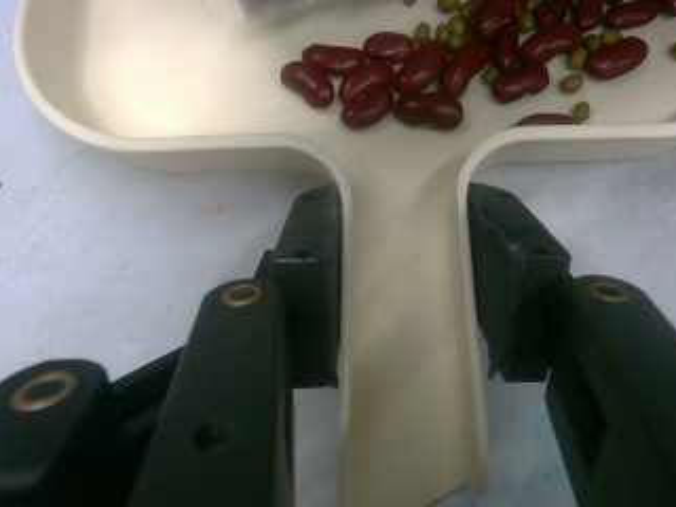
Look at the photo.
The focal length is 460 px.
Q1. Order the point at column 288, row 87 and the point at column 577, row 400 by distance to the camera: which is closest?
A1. Pretty sure it's the point at column 577, row 400.

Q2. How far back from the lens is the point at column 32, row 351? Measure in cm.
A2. I'd say 11.5 centimetres.

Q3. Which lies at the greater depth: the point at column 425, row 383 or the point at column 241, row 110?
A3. The point at column 241, row 110 is further.

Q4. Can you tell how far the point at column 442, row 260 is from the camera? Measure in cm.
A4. Roughly 10.3 centimetres.

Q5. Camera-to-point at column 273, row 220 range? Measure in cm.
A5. It's roughly 11.4 centimetres from the lens.

